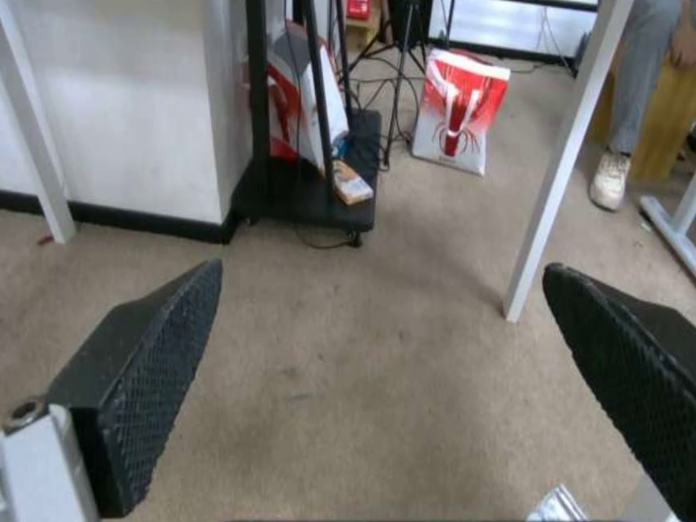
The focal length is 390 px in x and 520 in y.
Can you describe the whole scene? Two dark, textured gripper fingers frame a stretch of beige carpet in a room with white walls and black baseboards. Toward the back are a black stand on wheels, a tripod, loose cables and a white and red bag with a lobster-like picture on it. At the upper right, a person's leg and a light-colored shoe are visible near a slanting pale post.
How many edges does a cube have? Twelve edges
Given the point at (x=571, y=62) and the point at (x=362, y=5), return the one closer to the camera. point at (x=362, y=5)
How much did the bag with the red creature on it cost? I can't tell its price from the photo.
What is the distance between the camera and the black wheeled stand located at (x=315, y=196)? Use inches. 46.2
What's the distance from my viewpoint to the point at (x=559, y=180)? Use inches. 32.1
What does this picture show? It shows a carpeted indoor floor seen from between two dark gripper fingers, with bags, a black stand and part of a person in the background.
